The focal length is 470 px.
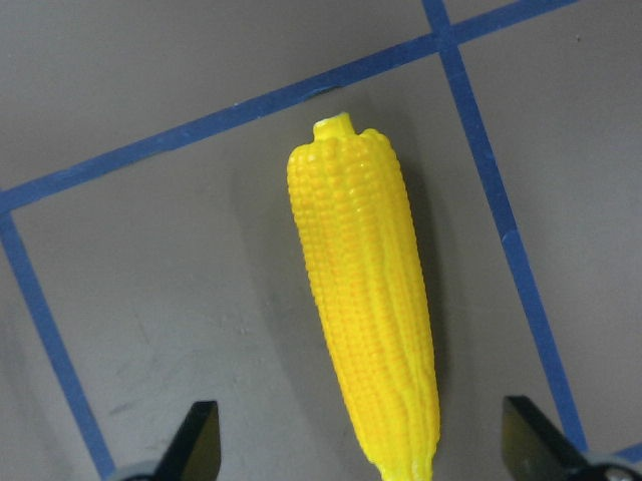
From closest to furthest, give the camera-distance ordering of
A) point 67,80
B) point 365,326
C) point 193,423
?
point 193,423
point 365,326
point 67,80

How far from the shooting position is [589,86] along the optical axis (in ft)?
0.751

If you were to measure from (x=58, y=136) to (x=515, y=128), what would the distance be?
0.735 ft

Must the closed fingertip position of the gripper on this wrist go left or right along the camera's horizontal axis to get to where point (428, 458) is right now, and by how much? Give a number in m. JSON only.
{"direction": "right", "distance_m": 0.037}

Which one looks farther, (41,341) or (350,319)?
(41,341)

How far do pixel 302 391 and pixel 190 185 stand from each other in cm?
12.0

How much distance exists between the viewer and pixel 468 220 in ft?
0.771

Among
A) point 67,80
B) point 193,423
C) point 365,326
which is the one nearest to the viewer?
point 193,423

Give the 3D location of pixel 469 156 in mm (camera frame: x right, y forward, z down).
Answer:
(73, 231, -42)

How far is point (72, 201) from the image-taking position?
229 mm

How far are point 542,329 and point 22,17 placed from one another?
0.300 metres

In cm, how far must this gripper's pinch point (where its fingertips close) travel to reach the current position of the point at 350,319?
4.4

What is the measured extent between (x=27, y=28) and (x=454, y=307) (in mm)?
250

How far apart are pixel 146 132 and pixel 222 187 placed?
4.5 centimetres

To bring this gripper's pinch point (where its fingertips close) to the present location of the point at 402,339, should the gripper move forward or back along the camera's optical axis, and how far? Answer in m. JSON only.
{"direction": "forward", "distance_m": 0.037}

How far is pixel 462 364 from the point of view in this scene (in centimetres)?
24.3

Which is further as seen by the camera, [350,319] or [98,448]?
[98,448]

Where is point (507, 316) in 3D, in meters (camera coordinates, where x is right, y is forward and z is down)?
(0.096, 0.241, 0.038)

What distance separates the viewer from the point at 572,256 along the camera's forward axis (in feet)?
0.781

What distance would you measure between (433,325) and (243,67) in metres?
0.160

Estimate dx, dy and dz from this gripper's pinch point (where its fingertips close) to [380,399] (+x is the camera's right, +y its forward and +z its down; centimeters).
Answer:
(1.3, 4.2, 1.1)

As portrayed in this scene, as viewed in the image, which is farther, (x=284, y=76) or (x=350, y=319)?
(x=284, y=76)

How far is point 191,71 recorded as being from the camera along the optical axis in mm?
224

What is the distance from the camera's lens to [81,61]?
223 mm

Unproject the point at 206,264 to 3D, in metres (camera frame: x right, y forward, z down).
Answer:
(-0.058, 0.234, 0.011)

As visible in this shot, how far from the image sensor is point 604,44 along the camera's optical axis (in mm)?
227

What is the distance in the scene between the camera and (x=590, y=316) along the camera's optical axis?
0.794 ft
